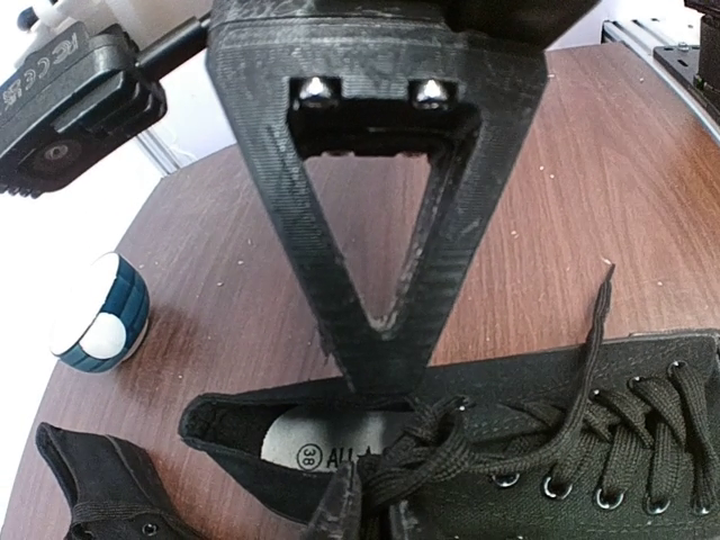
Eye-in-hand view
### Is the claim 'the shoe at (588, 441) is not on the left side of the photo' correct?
Yes.

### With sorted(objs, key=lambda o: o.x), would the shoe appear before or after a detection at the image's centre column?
After.

